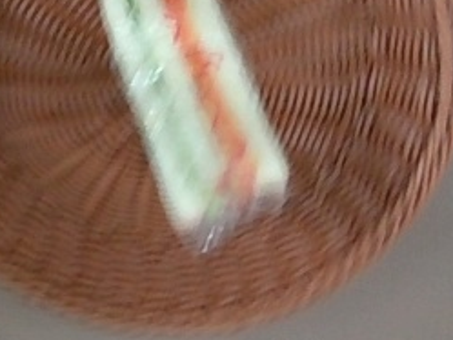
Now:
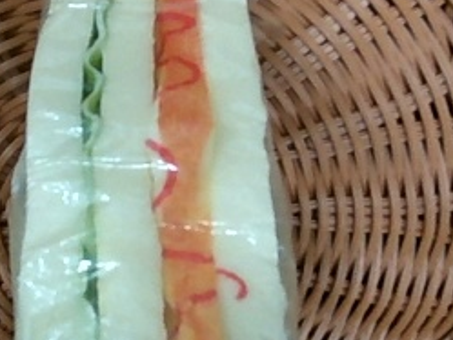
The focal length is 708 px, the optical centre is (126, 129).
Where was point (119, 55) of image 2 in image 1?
out of view
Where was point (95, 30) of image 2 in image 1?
out of view
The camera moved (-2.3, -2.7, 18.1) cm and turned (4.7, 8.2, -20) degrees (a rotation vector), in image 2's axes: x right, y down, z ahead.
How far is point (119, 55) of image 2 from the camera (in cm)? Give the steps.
In image 1: out of view, so can't triangulate
Depth by eye ≈ 15.2 cm
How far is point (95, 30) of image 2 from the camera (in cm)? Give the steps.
In image 1: out of view, so can't triangulate
Depth by eye ≈ 15.7 cm
